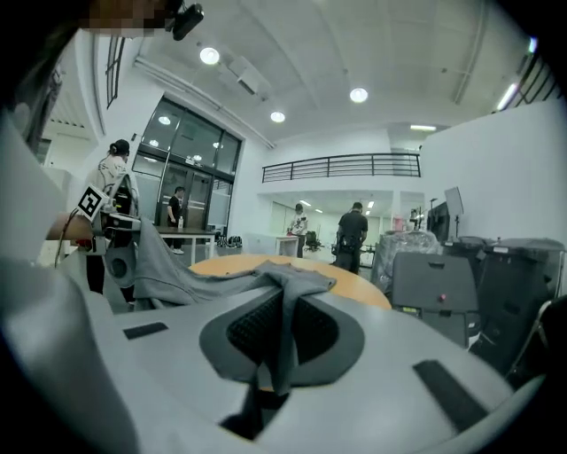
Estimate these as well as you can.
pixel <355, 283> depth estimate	0.7 m
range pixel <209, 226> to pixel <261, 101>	5.2 m
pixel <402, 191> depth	3.1 m
